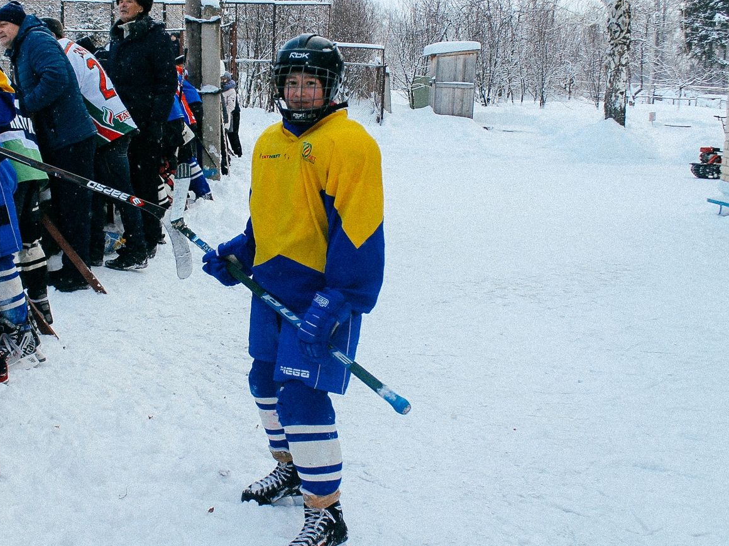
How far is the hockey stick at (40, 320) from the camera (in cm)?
419.9
